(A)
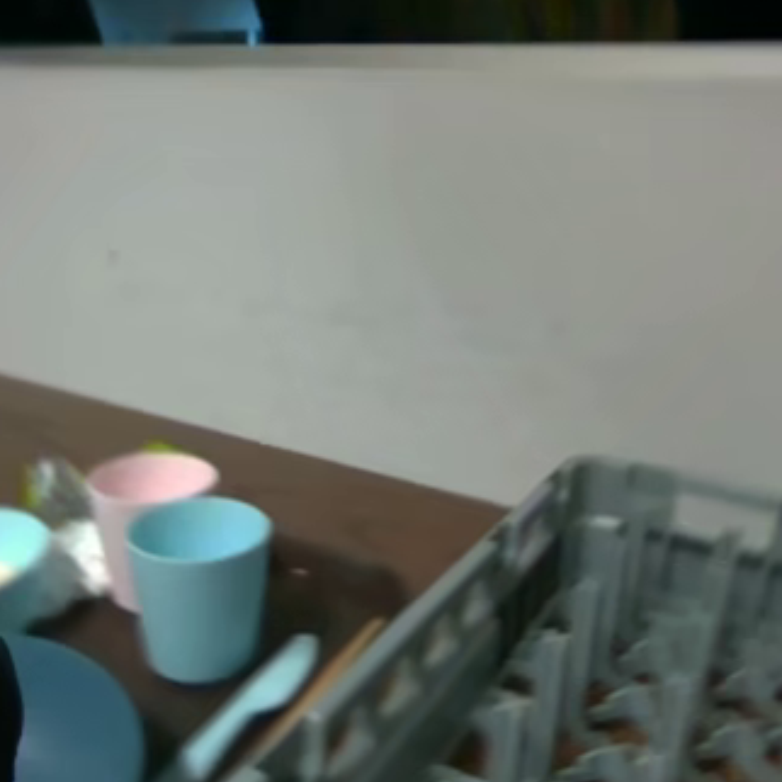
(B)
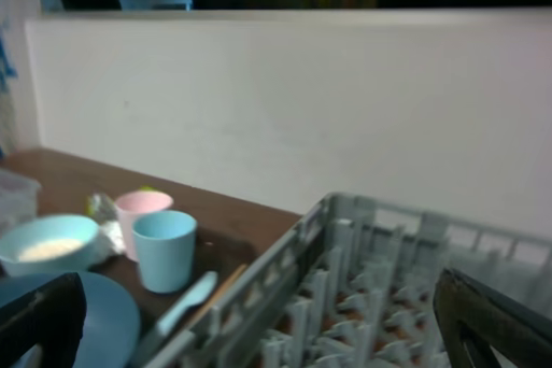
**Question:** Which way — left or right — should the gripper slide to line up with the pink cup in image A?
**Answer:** Left

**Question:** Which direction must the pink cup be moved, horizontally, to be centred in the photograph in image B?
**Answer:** Right

